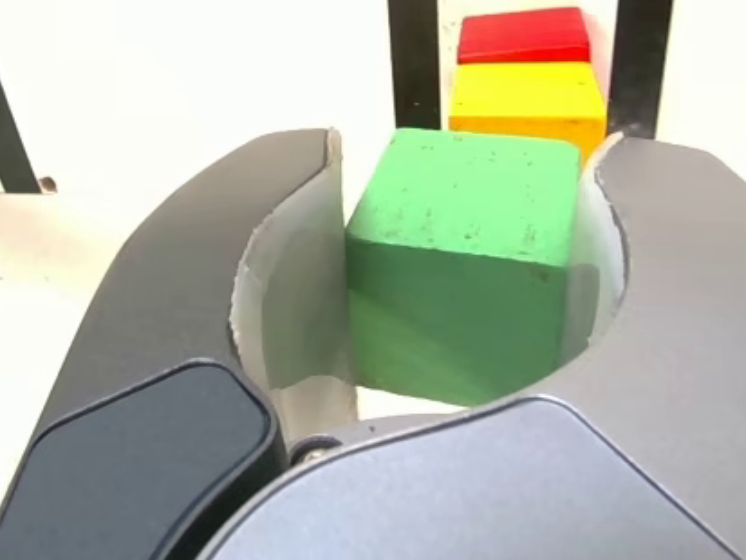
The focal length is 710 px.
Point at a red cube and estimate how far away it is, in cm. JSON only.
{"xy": [537, 35], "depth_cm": 22.6}
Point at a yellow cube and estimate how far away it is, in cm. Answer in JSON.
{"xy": [550, 102], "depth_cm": 19.1}
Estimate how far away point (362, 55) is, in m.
0.27
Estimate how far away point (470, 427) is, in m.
0.06
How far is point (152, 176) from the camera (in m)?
0.32
